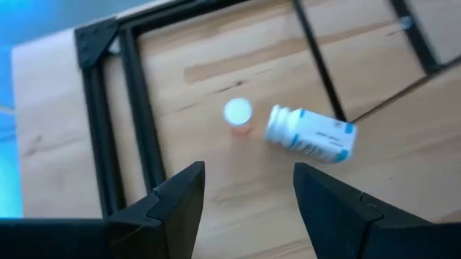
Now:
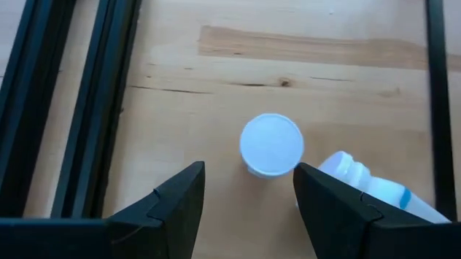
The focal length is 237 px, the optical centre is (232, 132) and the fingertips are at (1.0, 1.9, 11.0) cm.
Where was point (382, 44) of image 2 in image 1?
[284, 43]
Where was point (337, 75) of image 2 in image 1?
[266, 68]
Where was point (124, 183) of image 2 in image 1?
[174, 166]
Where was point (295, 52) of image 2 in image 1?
[239, 64]
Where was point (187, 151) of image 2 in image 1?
[201, 139]
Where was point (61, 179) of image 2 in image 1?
[142, 167]
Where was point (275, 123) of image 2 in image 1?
[237, 103]
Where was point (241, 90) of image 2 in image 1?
[218, 95]
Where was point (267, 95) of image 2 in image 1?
[232, 93]
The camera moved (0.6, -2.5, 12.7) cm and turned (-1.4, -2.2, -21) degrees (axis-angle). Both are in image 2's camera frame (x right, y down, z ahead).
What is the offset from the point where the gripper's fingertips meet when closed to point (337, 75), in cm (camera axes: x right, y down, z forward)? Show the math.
Match in image 1: (266, 68)
Lens distortion: small
Without the rotation = (266, 68) rotated by (1.4, 2.2, 21) degrees = (297, 80)
Shift in x = 297 − 337 = -40 px
Pixels from centre = 297 − 232 = 65 px
Depth = (focal length × move right − pixels from centre × move ahead) ÷ shift = (237 × 0.6 − 65 × 12.7) ÷ (-40) = (142.2 − 825.5) ÷ (-40) = -683.3 ÷ (-40) = 17.1 cm
Right of the camera ≈ 7.7 cm
Down from the camera ≈ -4.2 cm
From the fingertips = (right, down, depth) − fingertips = (7.7, -4.2, 17.1) − (1.0, 1.9, 11.0) = (6.7, -6.1, 6.1) cm
Between the fingers? no
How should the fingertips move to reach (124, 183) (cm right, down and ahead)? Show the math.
Match in image 1: (174, 166)
Lens distortion: small
Without the rotation = (174, 166) rotated by (1.4, 2.2, 21) degrees = (176, 139)
Shift in x = 176 − 124 = 52 px
Pixels from centre = 176 − 232 = -56 px
Depth = (focal length × move right − pixels from centre × move ahead) ÷ shift = (237 × 0.6 − (-56) × 12.7) ÷ 52 = (142.2 − (-711.2)) ÷ 52 = 853.4 ÷ 52 = 16.4 cm
Right of the camera = (x − centre x) × depth ÷ focal length = (124 − 232) × 16.4 ÷ 237 = -7.5 cm
Down from the camera = (y − centre y) × depth ÷ focal length = (183 − 132) × 16.4 ÷ 237 = 3.5 cm
From the fingertips = (right, down, depth) − fingertips = (-7.5, 3.5, 16.4) − (1.0, 1.9, 11.0) = (-8.5, 1.6, 5.4) cm
Between the fingers? no
